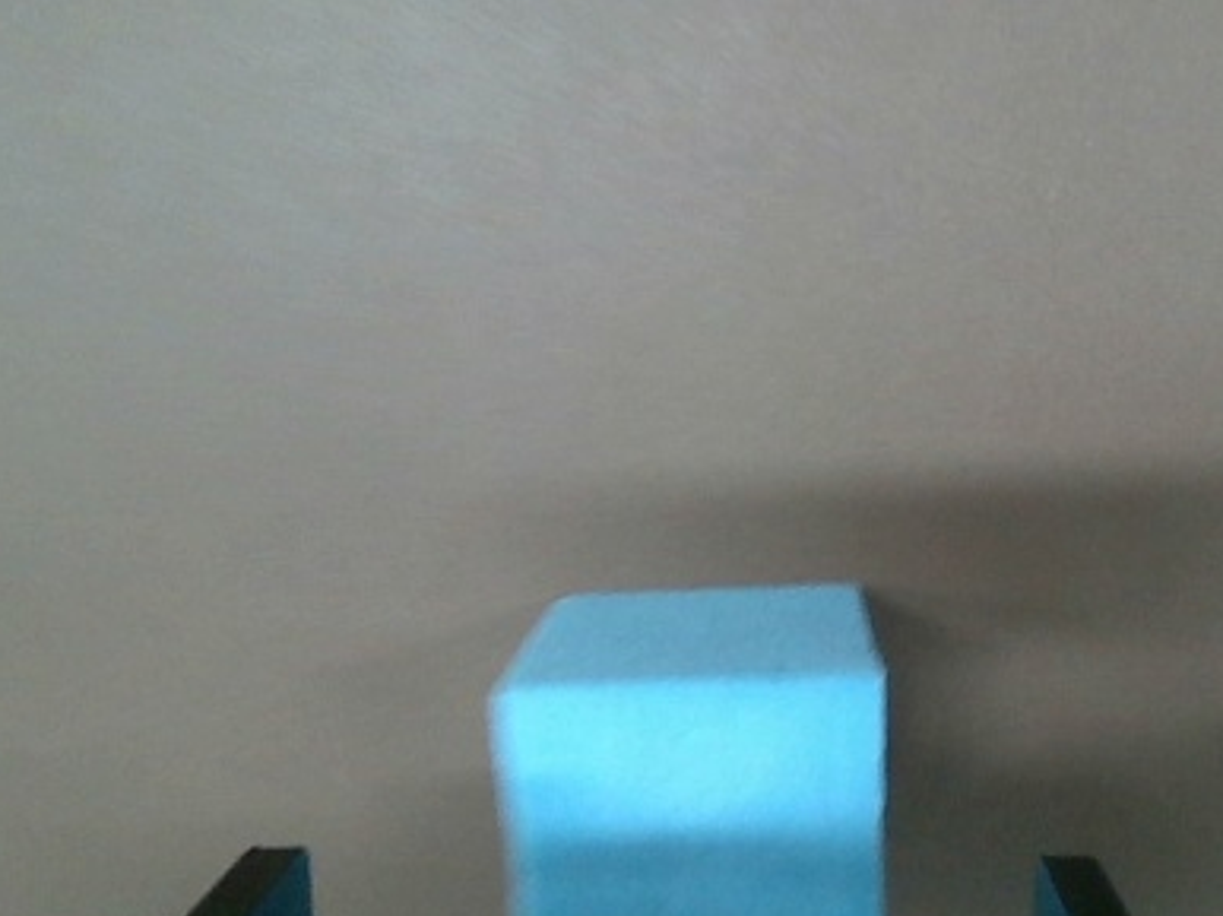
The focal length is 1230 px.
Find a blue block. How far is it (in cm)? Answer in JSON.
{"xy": [685, 733], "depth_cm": 17.5}
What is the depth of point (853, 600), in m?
0.23
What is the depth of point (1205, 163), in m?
0.23
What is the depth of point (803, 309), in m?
0.24
